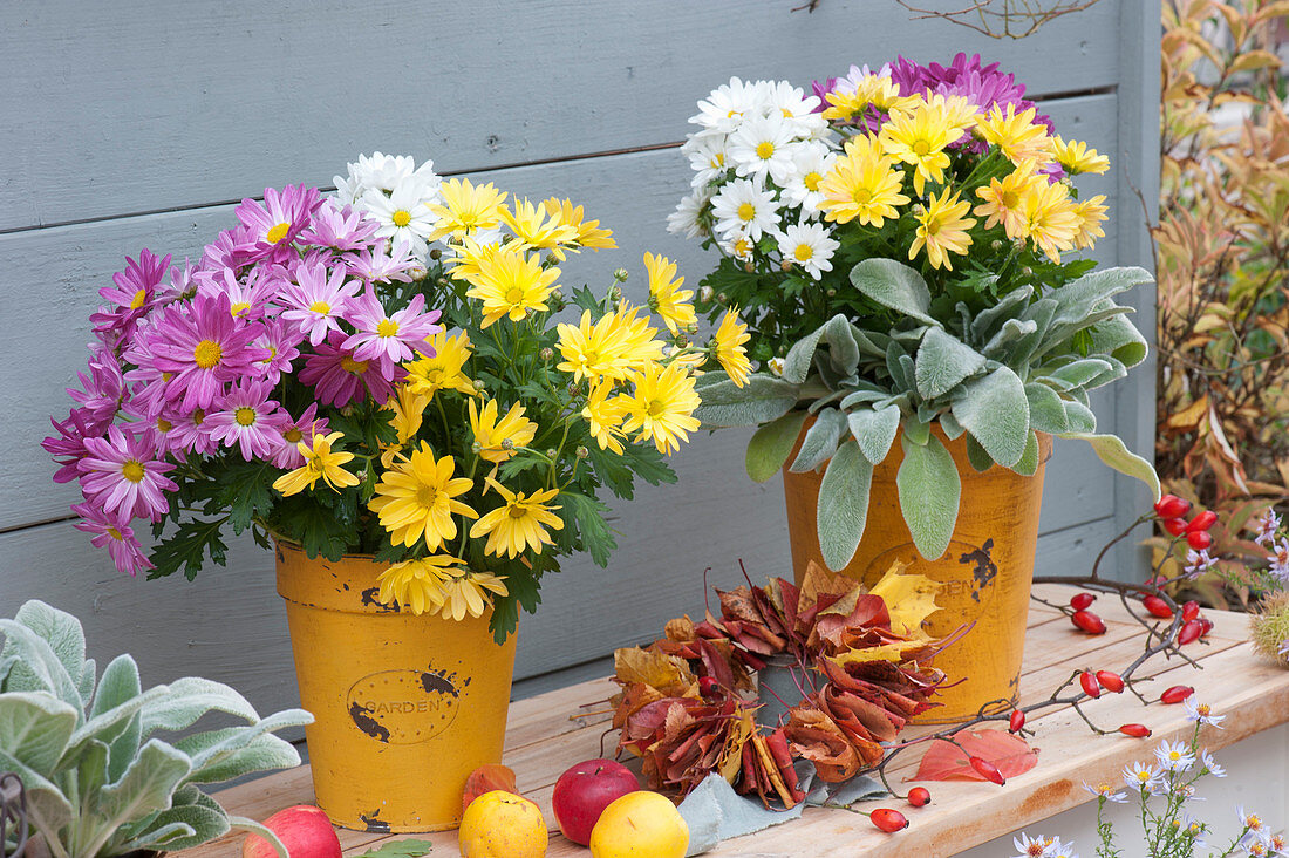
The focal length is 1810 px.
Relative to the camera, the pink chrysanthemum flower at <203, 349> sits at a depth of 95.4cm.
The distance between the camera and the weathered yellow pot at <962, 567> comes out to 116.9cm.
In camera coordinates, the red apple at <590, 795> has a depth of 105.0cm.
From the viewpoint of this photo, the dried autumn leaf wreath at <824, 649> is 110.3cm away.
In camera coordinates, the lamb's ear plant at <933, 386> has a depth of 109.8cm.
Looking through the camera, the surface at <249, 130> is about 115.7cm away.
